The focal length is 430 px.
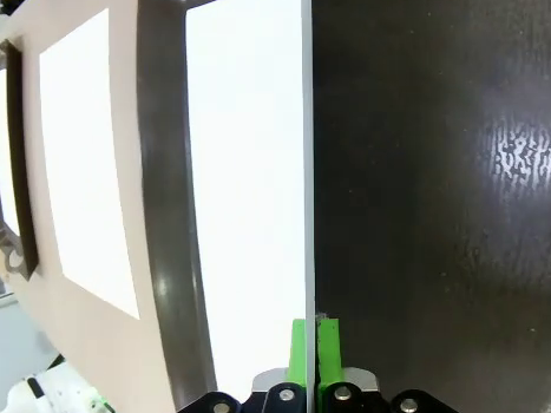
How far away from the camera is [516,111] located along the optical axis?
14.2cm

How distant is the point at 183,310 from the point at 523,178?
24.4 cm

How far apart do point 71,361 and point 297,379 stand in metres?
0.675

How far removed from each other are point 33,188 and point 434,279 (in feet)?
1.954

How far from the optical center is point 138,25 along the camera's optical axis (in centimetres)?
25.5

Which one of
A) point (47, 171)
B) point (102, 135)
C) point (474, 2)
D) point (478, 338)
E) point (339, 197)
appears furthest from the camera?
point (47, 171)

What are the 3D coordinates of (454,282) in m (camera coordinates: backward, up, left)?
(-0.172, -0.033, -0.078)

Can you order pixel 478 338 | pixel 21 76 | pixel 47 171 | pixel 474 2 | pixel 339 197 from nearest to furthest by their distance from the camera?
pixel 474 2 → pixel 478 338 → pixel 339 197 → pixel 47 171 → pixel 21 76

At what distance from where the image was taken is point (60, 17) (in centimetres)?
42.2

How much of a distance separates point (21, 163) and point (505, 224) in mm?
651

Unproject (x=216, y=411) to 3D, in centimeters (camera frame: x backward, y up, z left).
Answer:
(-9.8, -5.1, 1.6)

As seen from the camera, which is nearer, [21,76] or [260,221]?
[260,221]

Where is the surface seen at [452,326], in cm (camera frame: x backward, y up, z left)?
(-17.6, -5.4, -7.9)

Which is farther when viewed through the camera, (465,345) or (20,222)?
(20,222)

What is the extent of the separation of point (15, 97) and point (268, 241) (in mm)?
530

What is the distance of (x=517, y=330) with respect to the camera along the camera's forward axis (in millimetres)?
155

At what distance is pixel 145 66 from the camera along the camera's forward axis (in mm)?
261

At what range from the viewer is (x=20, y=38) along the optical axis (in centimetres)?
54.7

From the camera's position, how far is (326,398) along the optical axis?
101 mm

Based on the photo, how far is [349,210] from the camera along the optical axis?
20.4cm

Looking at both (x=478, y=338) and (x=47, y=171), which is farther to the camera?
(x=47, y=171)

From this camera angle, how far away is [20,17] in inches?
21.38

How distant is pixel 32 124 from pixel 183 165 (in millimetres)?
397
